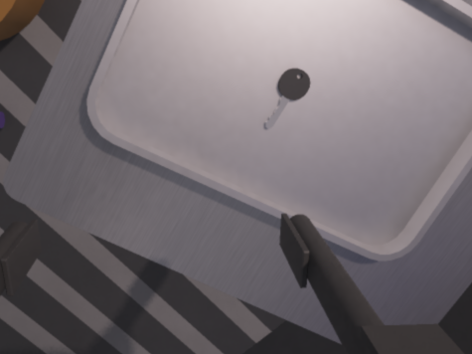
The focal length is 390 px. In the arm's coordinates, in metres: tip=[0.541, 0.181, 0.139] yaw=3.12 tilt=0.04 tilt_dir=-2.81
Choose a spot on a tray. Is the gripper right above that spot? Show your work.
Tray: at (326, 21)
Spot straight below the gripper: (161, 158)
Error right in the picture ≈ 0.120 m
Error up in the picture ≈ 0.093 m
Picture right, in the arm's axes = (cos(yaw), sin(yaw)) = (cos(3.12), sin(3.12)) = (-1.000, 0.022)
Picture up, in the arm's axes = (-sin(yaw), cos(yaw)) = (-0.022, -1.000)
Move = error right × picture right + error up × picture up = 0.120 × (-1.000, 0.022) + 0.093 × (-0.022, -1.000) = (-0.122, -0.090) m
Target = tip + move = (0.541, 0.181) + (-0.122, -0.090) = (0.419, 0.091) m
Distance to move = √((-0.122)² + (-0.090)²) = 0.152 m
Lined up (within 0.02 m)? 0.152 ≥ 0.02, so no
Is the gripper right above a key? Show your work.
Key: at (289, 90)
Spot straight below the gripper: (161, 158)
Error right in the picture ≈ 0.096 m
Error up in the picture ≈ 0.045 m
Picture right, in the arm's axes = (cos(yaw), sin(yaw)) = (cos(3.12), sin(3.12)) = (-1.000, 0.022)
Picture up, in the arm's axes = (-sin(yaw), cos(yaw)) = (-0.022, -1.000)
Move = error right × picture right + error up × picture up = 0.096 × (-1.000, 0.022) + 0.045 × (-0.022, -1.000) = (-0.097, -0.043) m
Target = tip + move = (0.541, 0.181) + (-0.097, -0.043) = (0.444, 0.138) m
Distance to move = √((-0.097)² + (-0.043)²) = 0.106 m
Lined up (within 0.02 m)? 0.106 ≥ 0.02, so no
